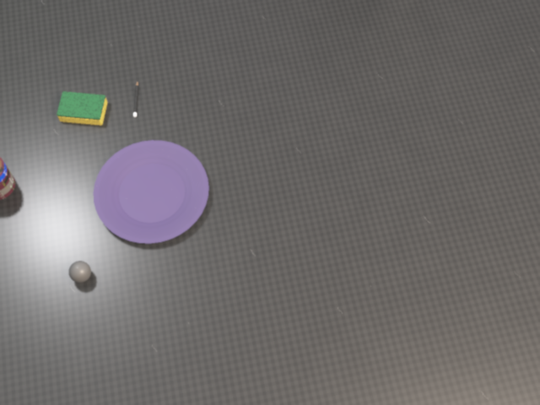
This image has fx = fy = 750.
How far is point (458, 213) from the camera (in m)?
1.560
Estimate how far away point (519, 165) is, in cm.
160.8
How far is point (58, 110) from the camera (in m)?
1.628
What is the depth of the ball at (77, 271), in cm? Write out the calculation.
Actual size ≈ 4.1 cm
Endpoints: (68, 271), (90, 271)
Size in the image = 90 − 68 = 22 px
Depth = focal length × actual size / size in the image = 750 × 4.1 / 22 = 139.8 cm
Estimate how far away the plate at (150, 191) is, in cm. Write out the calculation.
Actual size ≈ 23.6 cm
Endpoints: (94, 191), (207, 191)
Size in the image = 207 − 94 = 113 px
Depth = focal length × actual size / size in the image = 750 × 23.6 / 113 = 156.6 cm
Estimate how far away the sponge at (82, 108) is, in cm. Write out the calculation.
Actual size ≈ 9.9 cm
Endpoints: (59, 106), (104, 110)
Size in the image = √((104 − 59)² + (110 − 106)²) = 45 px
Depth = focal length × actual size / size in the image = 750 × 9.9 / 45 = 165.0 cm
